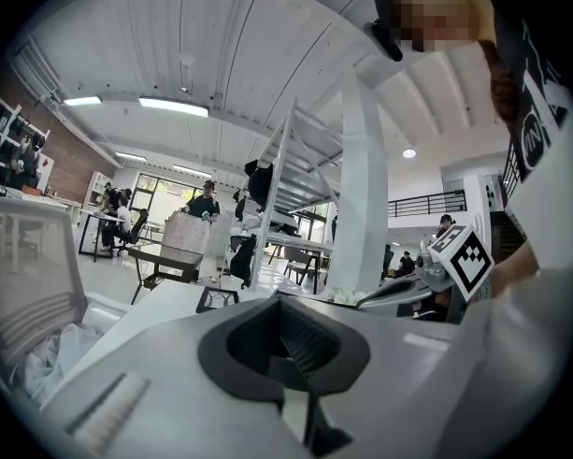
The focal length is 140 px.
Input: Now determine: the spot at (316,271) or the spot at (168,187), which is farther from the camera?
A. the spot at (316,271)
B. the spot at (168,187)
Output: B
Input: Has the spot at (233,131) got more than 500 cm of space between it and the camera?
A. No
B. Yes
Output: A
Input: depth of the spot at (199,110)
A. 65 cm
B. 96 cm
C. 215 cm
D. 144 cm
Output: D
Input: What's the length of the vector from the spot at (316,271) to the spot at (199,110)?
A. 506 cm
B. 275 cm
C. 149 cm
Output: B
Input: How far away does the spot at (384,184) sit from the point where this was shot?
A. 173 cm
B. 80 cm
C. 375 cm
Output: B
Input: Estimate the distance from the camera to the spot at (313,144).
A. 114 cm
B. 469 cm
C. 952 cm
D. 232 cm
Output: A
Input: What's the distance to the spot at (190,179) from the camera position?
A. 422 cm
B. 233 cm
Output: A
